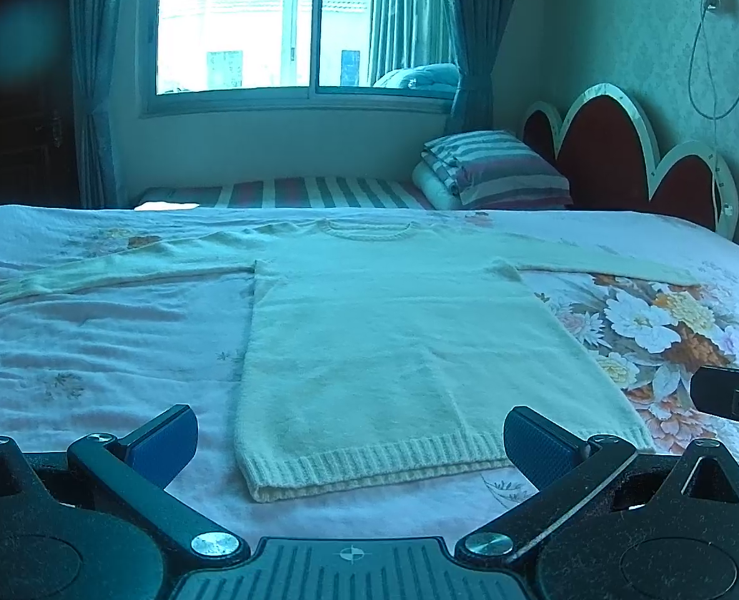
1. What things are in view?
Sweater, floral bedsheet, striped bedding, headboard, window, curtains, gripper
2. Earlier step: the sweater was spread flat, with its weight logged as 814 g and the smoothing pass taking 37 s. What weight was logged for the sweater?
The sweater's logged weight was 814 g.
3. Which is the far one, the sweater at pixel [390, 341] or the spot at [626, 168]?
The spot at [626, 168]
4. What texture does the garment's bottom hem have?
Ribbed knit
5. Farther one, the point at pixel [40, 341] or the red headboard at pixel [621, 160]?
The red headboard
6. How much more remote from the camera is the point at pixel [490, 169] than the spot at [38, 388]?
1.41 meters
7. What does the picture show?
A pale knitted sweater is laid out flat on a floral bedsheet in a bedroom, with a black gripper in the foreground.
